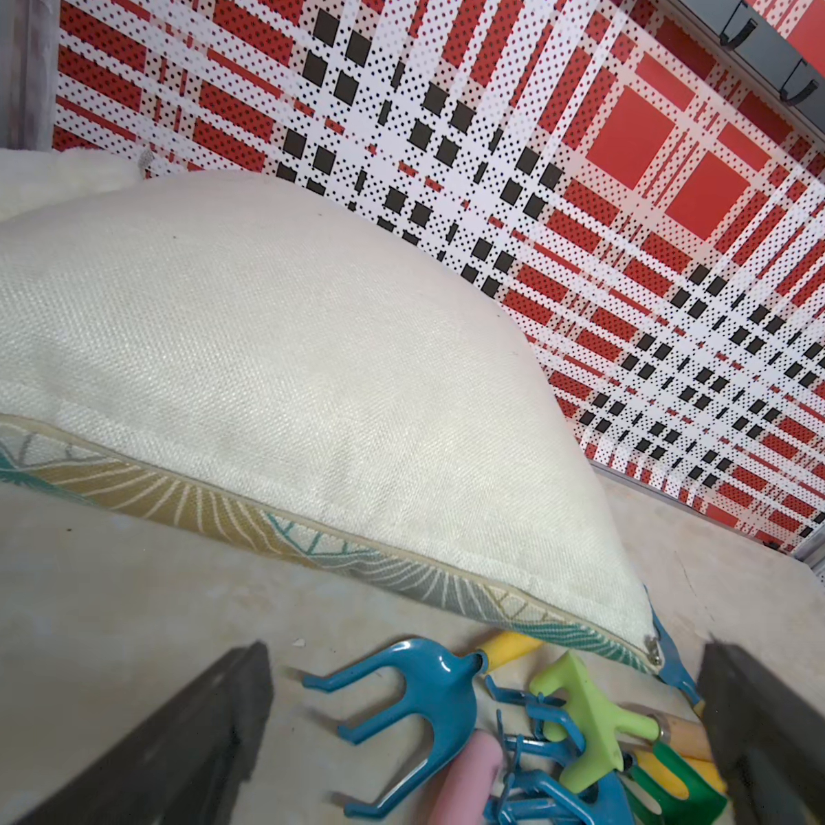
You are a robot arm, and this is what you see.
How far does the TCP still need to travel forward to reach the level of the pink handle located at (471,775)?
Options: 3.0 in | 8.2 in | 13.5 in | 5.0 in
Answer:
3.0 in
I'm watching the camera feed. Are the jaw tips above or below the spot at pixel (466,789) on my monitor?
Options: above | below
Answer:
above
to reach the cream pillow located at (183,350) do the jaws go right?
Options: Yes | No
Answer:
No
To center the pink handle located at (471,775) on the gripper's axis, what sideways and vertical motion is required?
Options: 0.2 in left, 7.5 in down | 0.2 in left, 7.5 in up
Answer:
0.2 in left, 7.5 in down
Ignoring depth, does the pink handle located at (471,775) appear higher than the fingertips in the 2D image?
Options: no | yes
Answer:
no
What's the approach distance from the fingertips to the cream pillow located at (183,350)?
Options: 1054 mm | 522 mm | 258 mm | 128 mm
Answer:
128 mm
